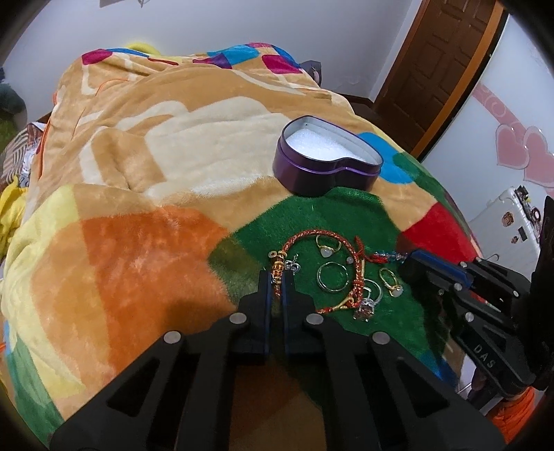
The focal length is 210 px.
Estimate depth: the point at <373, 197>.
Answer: 17.6 cm
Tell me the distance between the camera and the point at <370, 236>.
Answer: 16.2 cm
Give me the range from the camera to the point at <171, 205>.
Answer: 13.9 cm
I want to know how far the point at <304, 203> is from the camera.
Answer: 17.1 cm
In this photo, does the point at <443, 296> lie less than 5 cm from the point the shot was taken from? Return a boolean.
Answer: False
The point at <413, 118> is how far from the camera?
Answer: 141.8 cm
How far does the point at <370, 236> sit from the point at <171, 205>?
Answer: 15.4 cm
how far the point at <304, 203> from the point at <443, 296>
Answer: 13.0 cm
